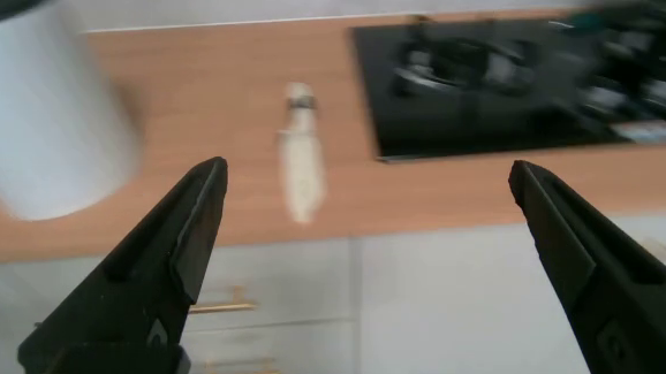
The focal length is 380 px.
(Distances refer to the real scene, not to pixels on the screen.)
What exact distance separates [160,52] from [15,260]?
1.419 ft

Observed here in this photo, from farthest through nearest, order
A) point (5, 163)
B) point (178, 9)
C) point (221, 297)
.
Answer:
point (178, 9), point (221, 297), point (5, 163)

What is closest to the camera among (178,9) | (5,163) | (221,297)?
(5,163)

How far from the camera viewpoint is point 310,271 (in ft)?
1.651

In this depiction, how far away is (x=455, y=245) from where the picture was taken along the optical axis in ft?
1.569

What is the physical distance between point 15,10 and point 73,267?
287 mm

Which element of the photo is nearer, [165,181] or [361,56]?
[165,181]

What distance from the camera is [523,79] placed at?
560 mm

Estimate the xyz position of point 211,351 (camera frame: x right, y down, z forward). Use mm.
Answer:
(-222, 302, 702)

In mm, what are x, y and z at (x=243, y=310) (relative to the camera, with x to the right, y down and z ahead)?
(-136, 188, 584)

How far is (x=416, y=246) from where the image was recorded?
0.476 meters

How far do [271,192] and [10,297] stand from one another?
38.2 cm

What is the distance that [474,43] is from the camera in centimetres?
62.4

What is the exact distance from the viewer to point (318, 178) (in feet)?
1.420

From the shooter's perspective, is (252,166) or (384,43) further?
(384,43)

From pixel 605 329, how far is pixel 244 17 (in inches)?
35.24

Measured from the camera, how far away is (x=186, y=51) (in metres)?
0.688

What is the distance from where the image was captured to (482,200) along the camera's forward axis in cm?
41.2

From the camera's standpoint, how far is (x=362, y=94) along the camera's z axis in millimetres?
558

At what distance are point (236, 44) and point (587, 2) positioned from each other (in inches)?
31.79

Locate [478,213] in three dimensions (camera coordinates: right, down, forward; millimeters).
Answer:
(159, 28, 406)

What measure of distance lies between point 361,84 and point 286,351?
483 mm
